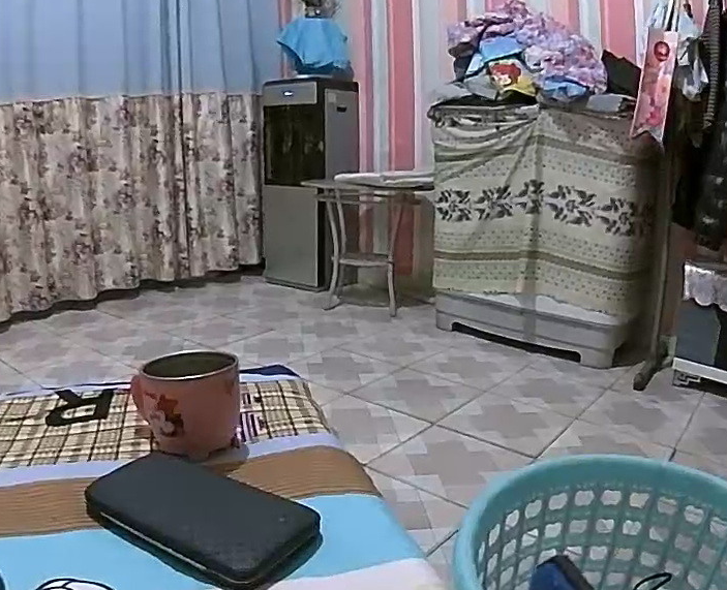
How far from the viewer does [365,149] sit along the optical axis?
3123mm

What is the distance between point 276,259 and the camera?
320.5cm

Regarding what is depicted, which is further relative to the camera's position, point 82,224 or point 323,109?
point 323,109

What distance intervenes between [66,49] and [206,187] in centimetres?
98.6

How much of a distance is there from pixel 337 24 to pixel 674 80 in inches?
70.98

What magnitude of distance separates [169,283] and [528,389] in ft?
6.395

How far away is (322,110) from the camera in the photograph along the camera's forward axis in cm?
292.1

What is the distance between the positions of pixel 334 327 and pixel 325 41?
144.0 centimetres

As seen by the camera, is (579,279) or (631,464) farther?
(579,279)

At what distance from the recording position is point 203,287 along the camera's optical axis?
3058mm

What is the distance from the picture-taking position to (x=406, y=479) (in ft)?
4.490

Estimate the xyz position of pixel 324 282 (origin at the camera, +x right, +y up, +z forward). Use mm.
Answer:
(-187, 60, 3059)

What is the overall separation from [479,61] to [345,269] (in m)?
1.228

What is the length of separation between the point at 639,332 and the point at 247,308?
160.3 cm

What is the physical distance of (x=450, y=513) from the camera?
1.239 meters

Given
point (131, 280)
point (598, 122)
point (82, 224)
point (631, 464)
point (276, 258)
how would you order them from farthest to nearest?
point (276, 258) > point (131, 280) > point (82, 224) > point (598, 122) > point (631, 464)

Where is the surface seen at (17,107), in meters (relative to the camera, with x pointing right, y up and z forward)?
(-1.387, 0.821, 2.278)

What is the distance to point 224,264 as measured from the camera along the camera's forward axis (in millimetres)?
3203

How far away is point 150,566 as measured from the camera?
1.104 ft

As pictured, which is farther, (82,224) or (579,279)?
(82,224)

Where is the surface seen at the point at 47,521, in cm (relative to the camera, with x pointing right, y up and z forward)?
(-21.1, -15.0, 37.1)

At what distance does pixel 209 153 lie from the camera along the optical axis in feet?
9.963

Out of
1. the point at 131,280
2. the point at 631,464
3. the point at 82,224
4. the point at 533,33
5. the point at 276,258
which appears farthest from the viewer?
the point at 276,258
